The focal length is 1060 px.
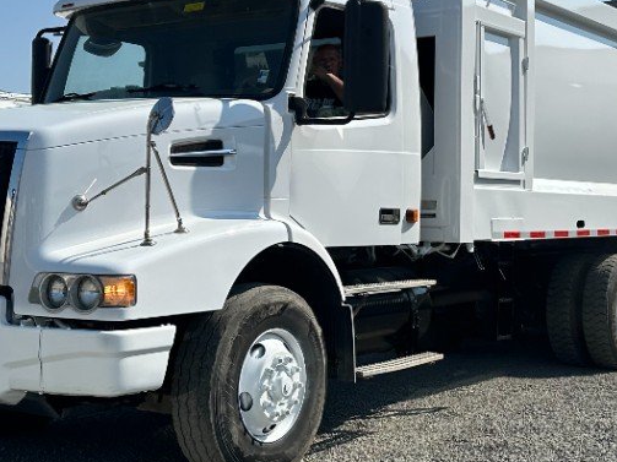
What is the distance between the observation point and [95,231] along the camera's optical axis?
206 inches

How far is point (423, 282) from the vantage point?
710 centimetres

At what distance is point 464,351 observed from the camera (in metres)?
10.5

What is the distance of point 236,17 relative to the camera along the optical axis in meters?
6.21

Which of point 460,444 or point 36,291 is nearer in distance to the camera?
point 36,291

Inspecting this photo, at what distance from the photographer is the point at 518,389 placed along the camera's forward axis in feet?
27.7

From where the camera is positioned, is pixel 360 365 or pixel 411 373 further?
pixel 411 373

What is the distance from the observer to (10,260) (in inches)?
198

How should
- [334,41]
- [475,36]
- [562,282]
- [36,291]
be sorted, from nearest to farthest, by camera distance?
[36,291], [334,41], [475,36], [562,282]

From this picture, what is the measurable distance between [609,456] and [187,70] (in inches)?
131

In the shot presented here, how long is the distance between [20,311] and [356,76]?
7.25ft

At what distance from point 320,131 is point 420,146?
1.00 meters

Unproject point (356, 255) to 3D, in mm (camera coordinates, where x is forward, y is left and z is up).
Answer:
(6821, -308, -156)

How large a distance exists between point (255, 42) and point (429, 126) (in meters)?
1.63

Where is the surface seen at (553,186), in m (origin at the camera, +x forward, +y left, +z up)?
(8.64, -2.01, 0.36)

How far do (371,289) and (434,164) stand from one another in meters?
1.17

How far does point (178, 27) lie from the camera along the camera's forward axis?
640 centimetres

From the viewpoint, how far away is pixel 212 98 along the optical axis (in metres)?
5.90

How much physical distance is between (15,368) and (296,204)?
1.87 metres

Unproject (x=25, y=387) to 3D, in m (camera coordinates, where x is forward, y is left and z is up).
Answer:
(4.93, 1.30, -0.72)

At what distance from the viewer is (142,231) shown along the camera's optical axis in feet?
17.5

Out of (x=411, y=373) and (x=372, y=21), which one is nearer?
(x=372, y=21)

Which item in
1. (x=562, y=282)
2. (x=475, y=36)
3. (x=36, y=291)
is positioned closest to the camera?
(x=36, y=291)
